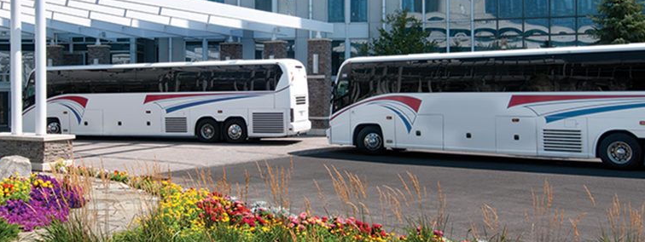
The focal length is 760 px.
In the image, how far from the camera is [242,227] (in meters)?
6.34

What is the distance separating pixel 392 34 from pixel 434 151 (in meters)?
11.3

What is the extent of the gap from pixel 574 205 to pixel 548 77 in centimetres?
708

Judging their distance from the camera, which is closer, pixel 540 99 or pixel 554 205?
pixel 554 205

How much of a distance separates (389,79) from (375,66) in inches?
21.8

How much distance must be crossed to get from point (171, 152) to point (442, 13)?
60.3 feet

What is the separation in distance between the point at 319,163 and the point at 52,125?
1475cm

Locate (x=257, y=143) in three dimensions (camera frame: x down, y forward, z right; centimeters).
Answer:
(77, 2591, -224)

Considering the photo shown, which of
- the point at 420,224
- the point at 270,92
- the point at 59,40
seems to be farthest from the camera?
the point at 59,40

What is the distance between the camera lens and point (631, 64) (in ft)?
57.0

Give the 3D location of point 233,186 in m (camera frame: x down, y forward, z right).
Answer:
(1.18, 13.74, -1.62)

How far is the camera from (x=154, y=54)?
3871cm

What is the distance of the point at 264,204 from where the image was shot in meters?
7.77

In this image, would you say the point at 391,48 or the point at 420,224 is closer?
the point at 420,224

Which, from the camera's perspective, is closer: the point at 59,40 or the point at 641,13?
the point at 641,13

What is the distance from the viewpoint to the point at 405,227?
21.3 ft

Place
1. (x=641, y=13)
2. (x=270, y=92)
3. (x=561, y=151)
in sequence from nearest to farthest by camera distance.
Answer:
(x=561, y=151) → (x=270, y=92) → (x=641, y=13)

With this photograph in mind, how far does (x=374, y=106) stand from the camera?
69.7 ft

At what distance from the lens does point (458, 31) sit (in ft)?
118

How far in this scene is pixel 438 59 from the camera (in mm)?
19913

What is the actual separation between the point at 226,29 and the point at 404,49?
24.4ft

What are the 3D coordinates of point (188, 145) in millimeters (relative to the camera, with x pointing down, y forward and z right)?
(805, 24948, -4417)

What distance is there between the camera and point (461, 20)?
35.8 metres
